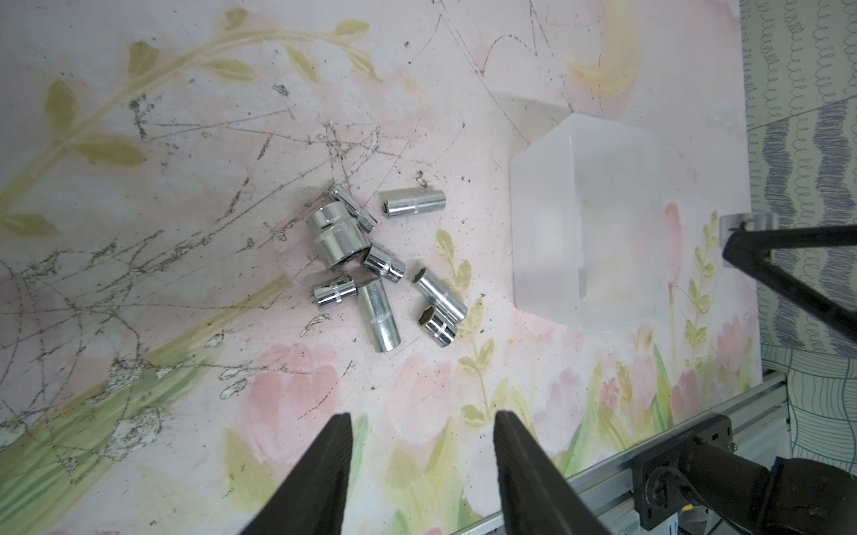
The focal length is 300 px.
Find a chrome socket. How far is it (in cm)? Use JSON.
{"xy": [447, 303], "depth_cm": 22.8}
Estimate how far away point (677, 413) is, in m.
0.374
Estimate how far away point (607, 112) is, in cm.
33.6
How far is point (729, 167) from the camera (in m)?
0.446
